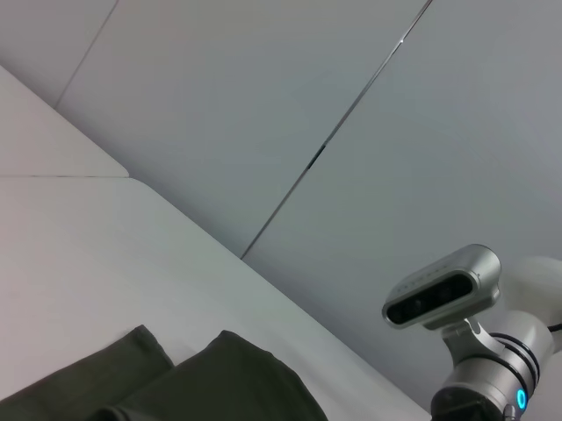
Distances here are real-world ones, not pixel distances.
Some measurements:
- how far away is pixel (162, 134) from pixel (283, 96)
Tell me briefly.
- Just about 20 centimeters.
- I'd like to know which is nearer the camera: pixel (43, 98) or pixel (531, 66). Answer in a sentence.
- It looks like pixel (531, 66) is nearer.
- how about pixel (162, 134), is it farther than 35 centimeters from the camera
Return a boolean.
- true
- Tell me which of pixel (32, 304) and pixel (192, 225) is more distant from the lens. Answer in a sentence.
- I think pixel (192, 225).
- How far apart, point to point, are pixel (32, 304) and pixel (531, 66)? Answer in a sentence.
- It comes to 66 centimeters.
- what is distance of pixel (386, 251) to the camera
Tell me briefly.
- Somewhere near 78 centimeters.
- What distance is pixel (283, 96) from the camera at? Tell me briefly.
- Depth: 80 centimeters.
- Work out how far pixel (386, 251) is from pixel (43, 98). Tell me briefly.
- About 60 centimeters apart.
